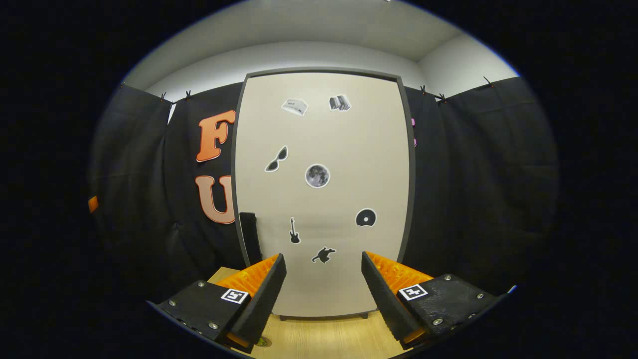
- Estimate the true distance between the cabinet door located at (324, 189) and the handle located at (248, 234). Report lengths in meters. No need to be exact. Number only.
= 0.17
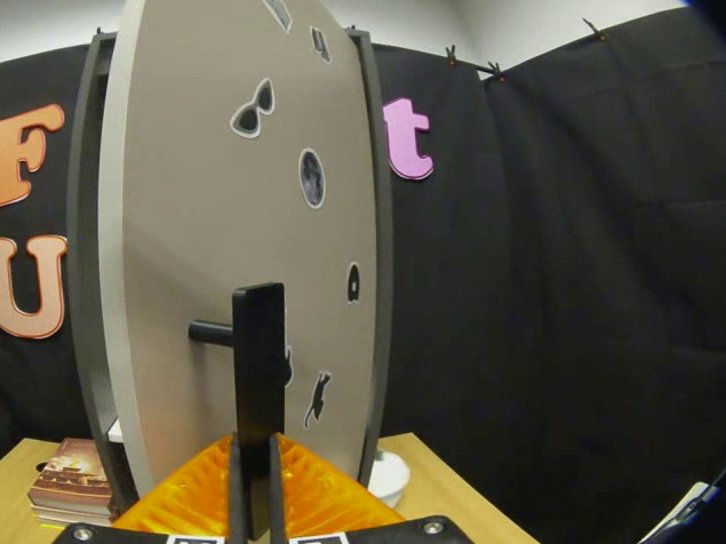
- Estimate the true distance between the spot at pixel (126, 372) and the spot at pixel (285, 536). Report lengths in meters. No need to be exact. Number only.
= 0.08
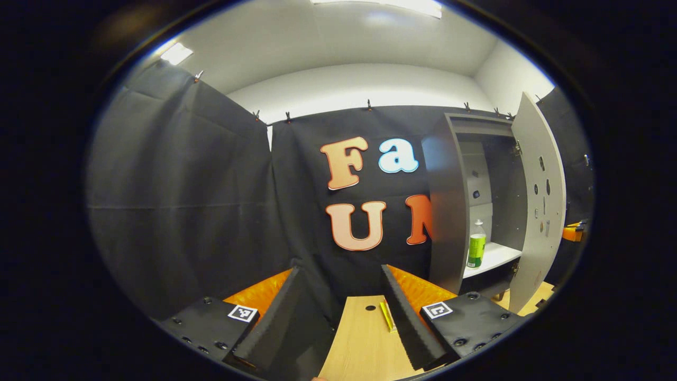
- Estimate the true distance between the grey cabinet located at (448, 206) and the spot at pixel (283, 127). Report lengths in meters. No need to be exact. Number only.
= 1.10
